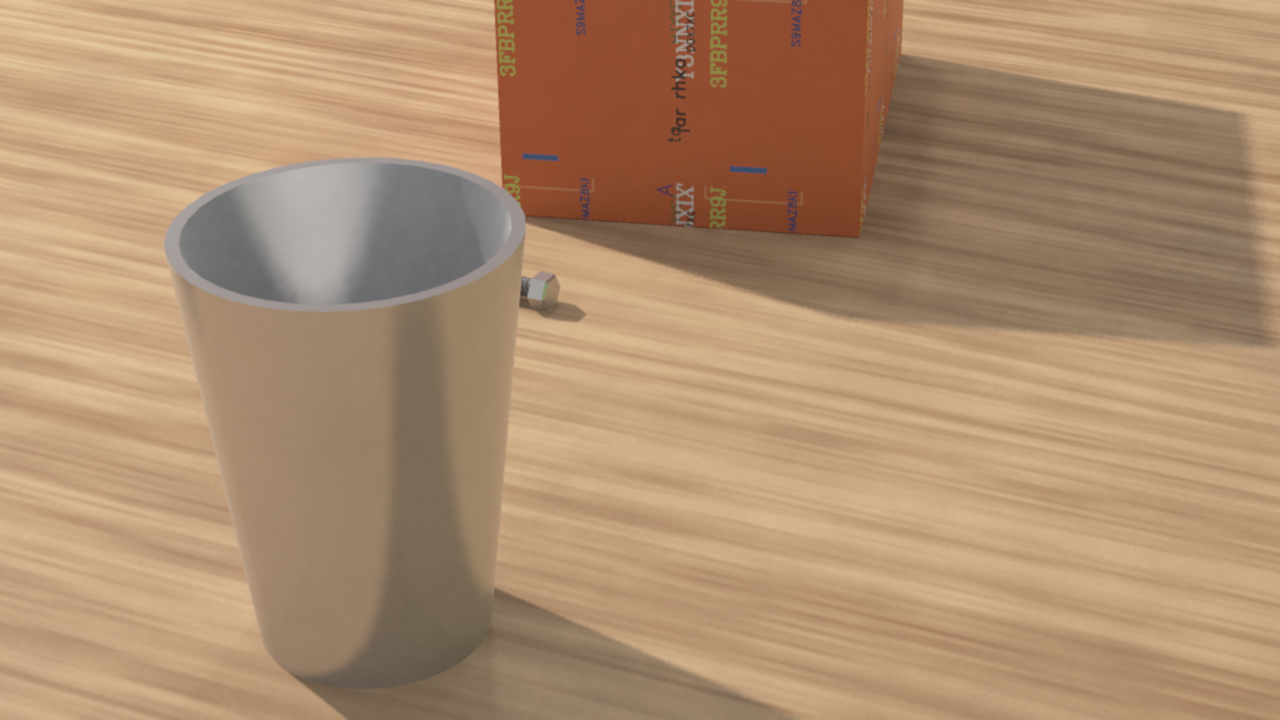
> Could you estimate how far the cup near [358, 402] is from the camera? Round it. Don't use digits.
Forty-seven centimetres.
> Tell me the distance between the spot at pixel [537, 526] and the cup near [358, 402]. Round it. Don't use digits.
Eleven centimetres.
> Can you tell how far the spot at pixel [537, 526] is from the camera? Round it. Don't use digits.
Fifty-seven centimetres.
